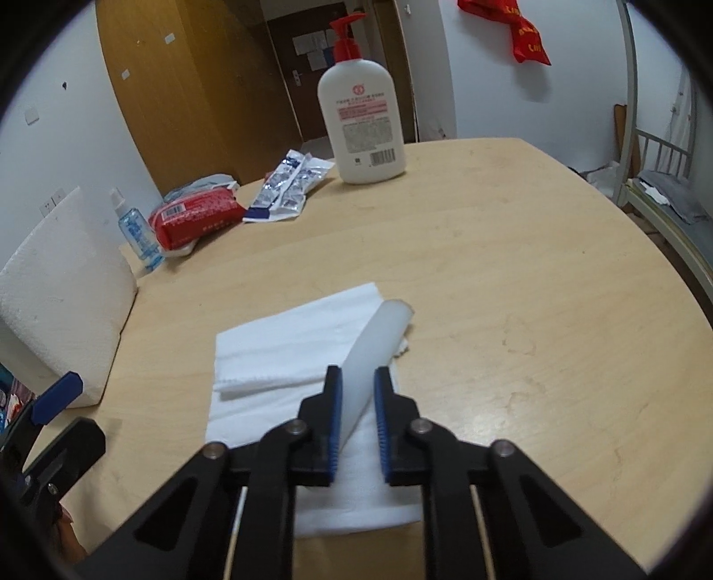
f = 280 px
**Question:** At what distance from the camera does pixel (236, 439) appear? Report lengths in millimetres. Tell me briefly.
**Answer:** Pixel (236, 439) lies at roughly 126 millimetres from the camera.

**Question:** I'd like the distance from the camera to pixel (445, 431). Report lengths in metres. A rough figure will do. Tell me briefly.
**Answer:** Relative to the camera, pixel (445, 431) sits at a depth of 0.08 metres.

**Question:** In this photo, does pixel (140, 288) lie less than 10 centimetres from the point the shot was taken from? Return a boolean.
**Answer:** false

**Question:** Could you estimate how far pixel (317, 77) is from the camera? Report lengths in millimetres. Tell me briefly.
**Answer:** Relative to the camera, pixel (317, 77) sits at a depth of 2700 millimetres.

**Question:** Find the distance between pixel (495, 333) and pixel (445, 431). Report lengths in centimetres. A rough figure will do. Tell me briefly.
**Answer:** The distance of pixel (495, 333) from pixel (445, 431) is about 9 centimetres.

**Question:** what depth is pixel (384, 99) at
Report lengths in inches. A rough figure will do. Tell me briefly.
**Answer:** The distance between the lens and pixel (384, 99) is 9 inches.

